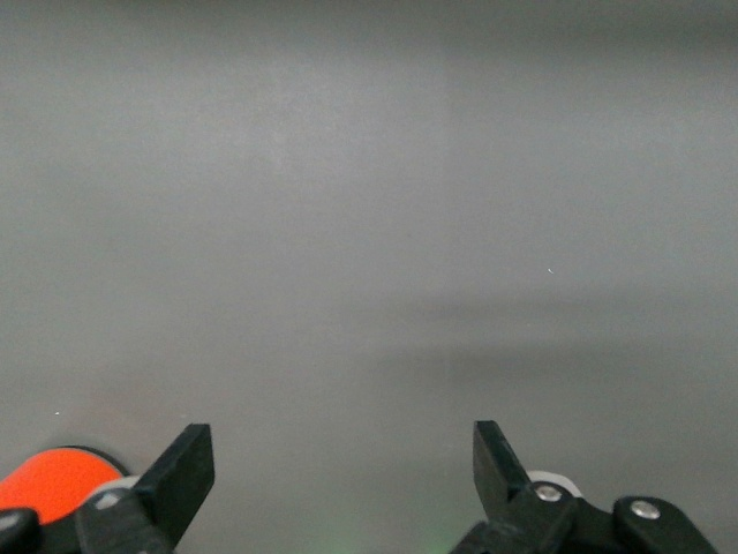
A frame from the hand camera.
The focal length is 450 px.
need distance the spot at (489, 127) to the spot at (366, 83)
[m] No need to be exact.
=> 0.16 m.
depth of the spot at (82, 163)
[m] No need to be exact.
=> 0.57 m.
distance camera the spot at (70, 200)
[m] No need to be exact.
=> 0.58 m.
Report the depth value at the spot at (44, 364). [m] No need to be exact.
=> 0.62 m.
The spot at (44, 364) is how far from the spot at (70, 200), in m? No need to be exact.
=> 0.24 m.
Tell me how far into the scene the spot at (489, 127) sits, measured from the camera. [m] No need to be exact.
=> 0.55 m.
